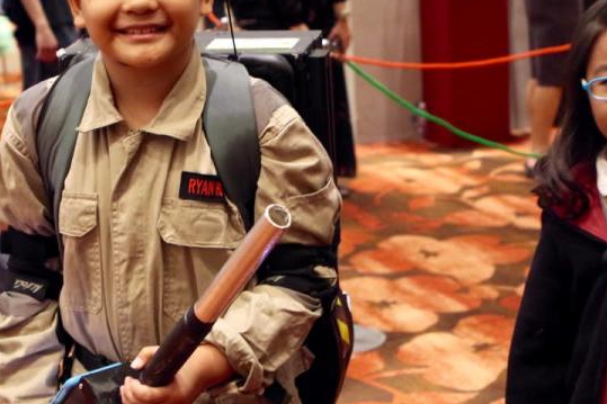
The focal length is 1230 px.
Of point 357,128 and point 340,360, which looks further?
point 357,128

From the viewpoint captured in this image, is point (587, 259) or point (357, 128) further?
point (357, 128)

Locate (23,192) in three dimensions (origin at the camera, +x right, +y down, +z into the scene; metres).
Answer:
(-0.40, -0.01, 1.78)

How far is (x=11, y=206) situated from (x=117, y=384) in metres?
0.33

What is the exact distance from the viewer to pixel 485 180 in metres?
6.41

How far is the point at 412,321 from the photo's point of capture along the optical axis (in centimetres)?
438

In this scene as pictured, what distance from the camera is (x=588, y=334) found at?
192 cm

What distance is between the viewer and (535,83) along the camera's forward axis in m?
6.42

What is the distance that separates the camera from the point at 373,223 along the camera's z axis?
18.7 feet

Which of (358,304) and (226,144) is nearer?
(226,144)

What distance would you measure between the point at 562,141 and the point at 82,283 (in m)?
0.83

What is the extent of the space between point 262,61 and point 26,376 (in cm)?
64

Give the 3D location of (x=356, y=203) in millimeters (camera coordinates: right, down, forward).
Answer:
(263, 6, 6097)

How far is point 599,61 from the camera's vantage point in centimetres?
194

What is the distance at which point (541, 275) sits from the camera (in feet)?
6.51

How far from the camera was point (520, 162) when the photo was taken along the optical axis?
6783 mm

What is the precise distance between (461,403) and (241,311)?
209 centimetres

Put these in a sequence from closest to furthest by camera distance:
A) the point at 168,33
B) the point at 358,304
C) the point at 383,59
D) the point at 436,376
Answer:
the point at 168,33 → the point at 436,376 → the point at 358,304 → the point at 383,59

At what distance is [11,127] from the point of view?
1792mm

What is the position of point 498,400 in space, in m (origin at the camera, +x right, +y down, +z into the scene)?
(0.58, 0.59, 3.65)

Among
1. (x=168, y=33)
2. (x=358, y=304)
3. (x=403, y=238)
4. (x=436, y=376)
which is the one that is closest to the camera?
(x=168, y=33)

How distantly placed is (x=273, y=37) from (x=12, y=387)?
2.57ft

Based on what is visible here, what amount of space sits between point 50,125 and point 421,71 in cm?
586
